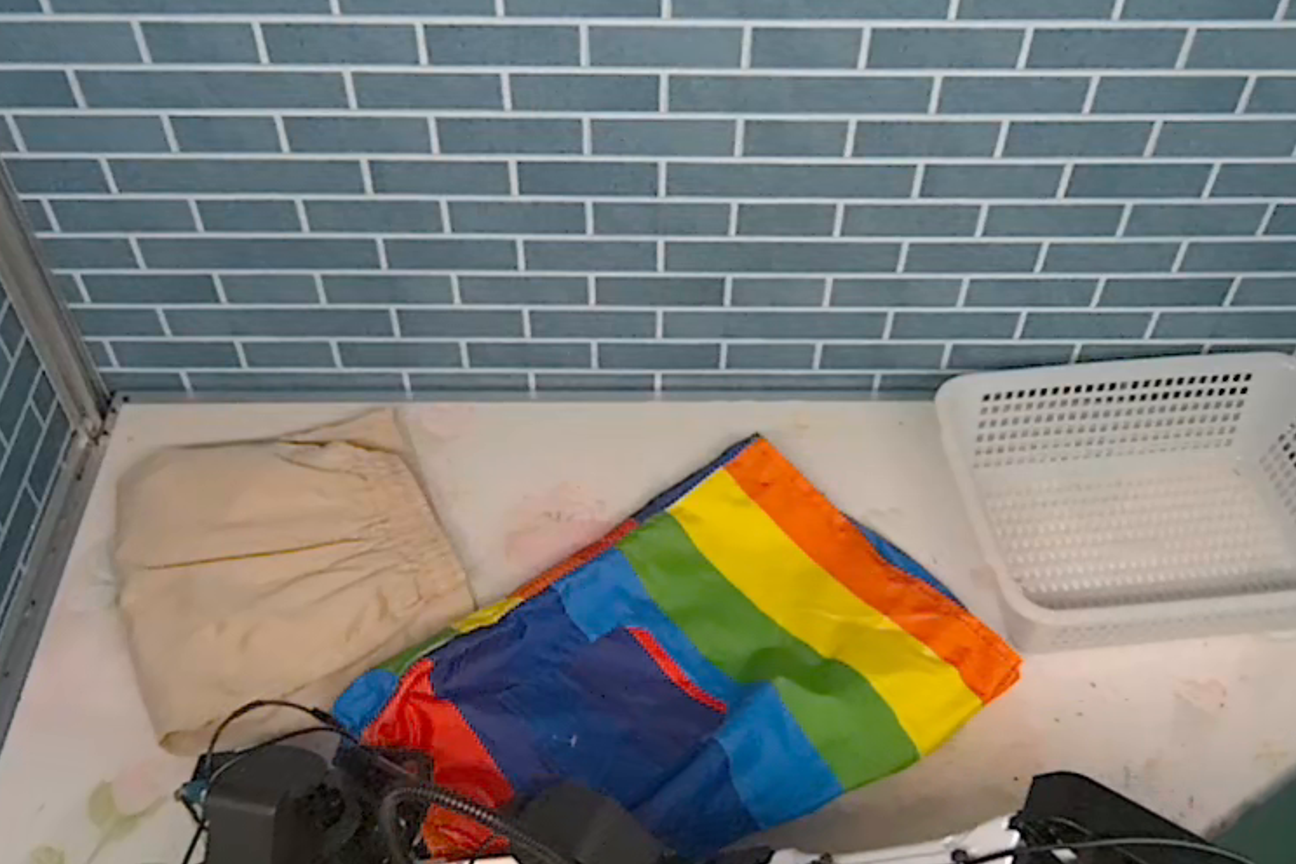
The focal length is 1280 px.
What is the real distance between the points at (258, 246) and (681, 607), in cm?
49.5
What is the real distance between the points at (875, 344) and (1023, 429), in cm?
17.2
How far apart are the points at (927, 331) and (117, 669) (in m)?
0.78
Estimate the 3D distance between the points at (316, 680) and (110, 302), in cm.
44.6
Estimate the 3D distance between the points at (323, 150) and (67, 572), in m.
0.42
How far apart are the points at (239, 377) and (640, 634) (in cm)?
51.5
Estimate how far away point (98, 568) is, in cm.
111.2
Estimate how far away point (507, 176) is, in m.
1.09
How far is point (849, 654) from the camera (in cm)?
102.5
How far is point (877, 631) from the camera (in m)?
1.05
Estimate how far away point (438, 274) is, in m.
1.16
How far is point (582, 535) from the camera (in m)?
1.14
